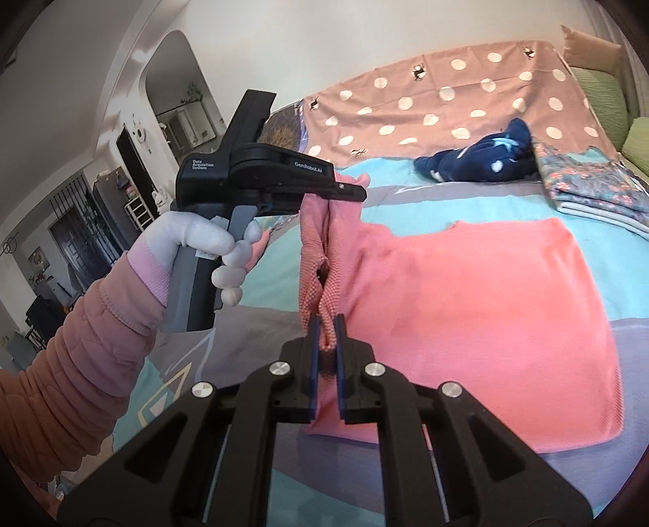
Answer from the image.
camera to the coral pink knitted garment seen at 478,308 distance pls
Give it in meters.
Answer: 0.198 m.
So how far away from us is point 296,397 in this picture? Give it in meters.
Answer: 0.070 m.
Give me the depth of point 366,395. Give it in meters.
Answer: 0.070 m.
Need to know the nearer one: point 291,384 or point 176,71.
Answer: Point 291,384.
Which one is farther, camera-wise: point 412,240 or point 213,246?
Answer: Point 412,240.
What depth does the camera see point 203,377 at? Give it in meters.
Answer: 0.260 m.
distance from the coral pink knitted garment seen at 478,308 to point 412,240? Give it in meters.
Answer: 0.145 m.
